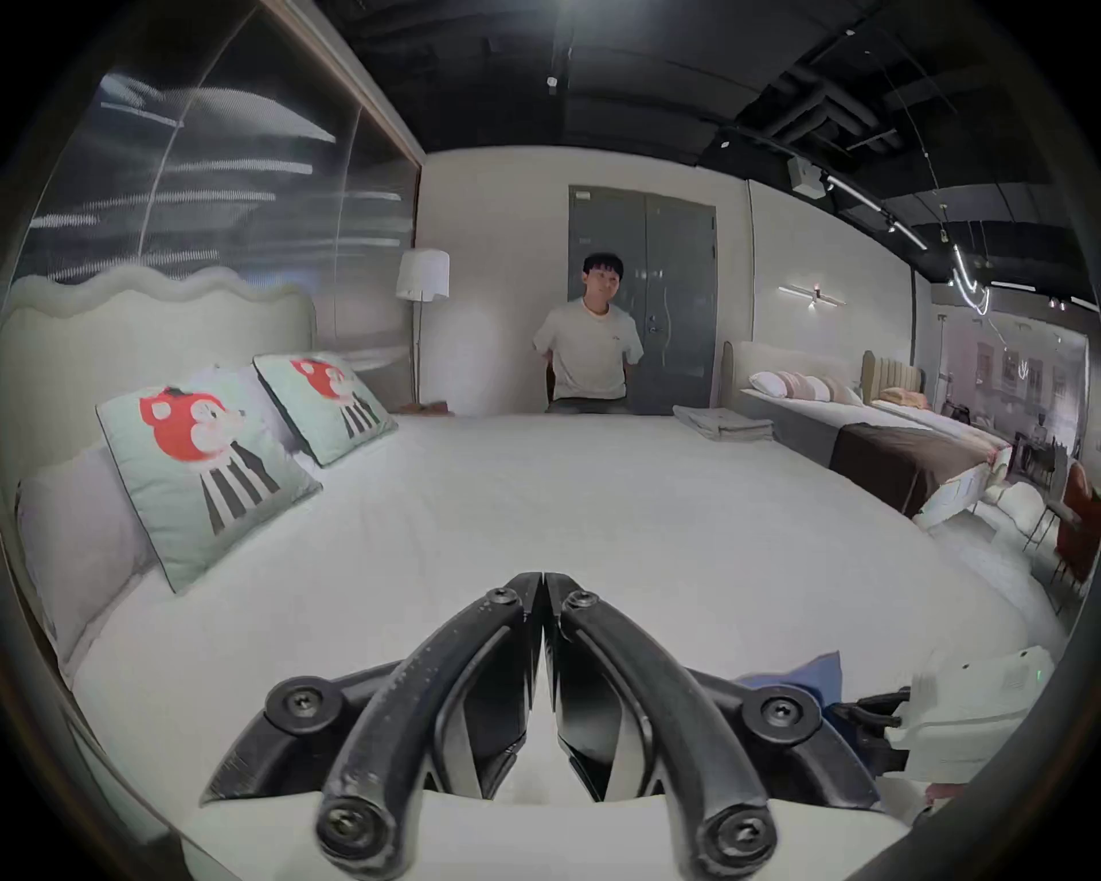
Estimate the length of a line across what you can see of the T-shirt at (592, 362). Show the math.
Physical size ≈ 48.6 cm
Opposite edges: (574, 301), (604, 399)
Apparent size = sqrt((604 - 574)^2 + (399 - 301)^2) = 102 px
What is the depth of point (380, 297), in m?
1.979
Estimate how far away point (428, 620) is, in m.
0.319
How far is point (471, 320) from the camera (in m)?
2.592
